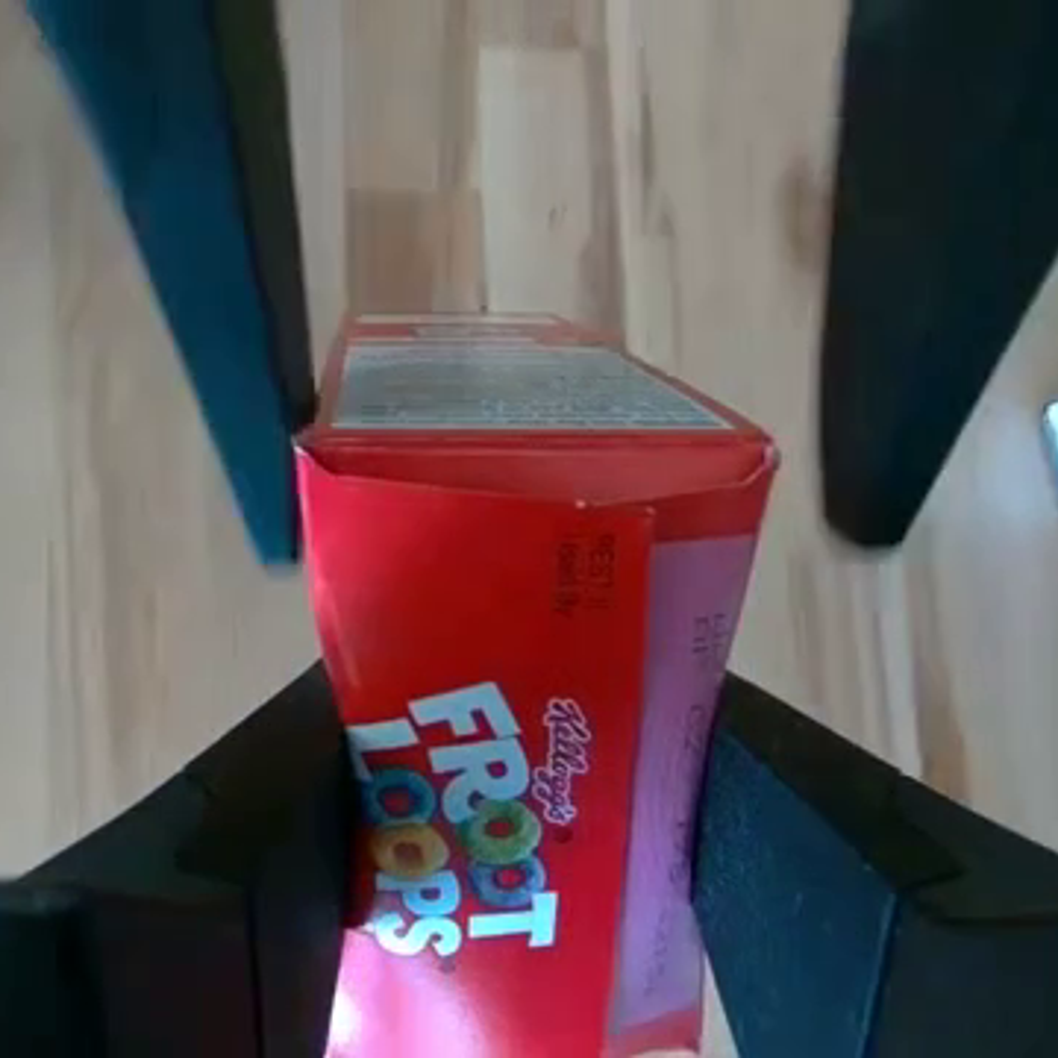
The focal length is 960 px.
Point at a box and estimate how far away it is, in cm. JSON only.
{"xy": [533, 486], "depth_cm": 7.6}
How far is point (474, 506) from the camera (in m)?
0.077
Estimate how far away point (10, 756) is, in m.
0.264
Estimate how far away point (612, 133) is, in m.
0.307
